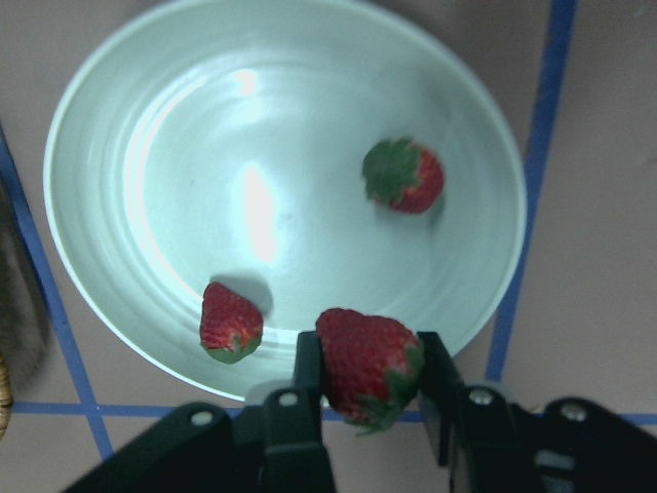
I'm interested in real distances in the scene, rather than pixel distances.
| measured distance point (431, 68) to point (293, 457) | 5.7 in |
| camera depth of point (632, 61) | 7.5 in |
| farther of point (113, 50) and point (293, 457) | point (113, 50) |
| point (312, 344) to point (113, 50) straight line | 5.0 in |
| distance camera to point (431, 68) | 7.0 in |
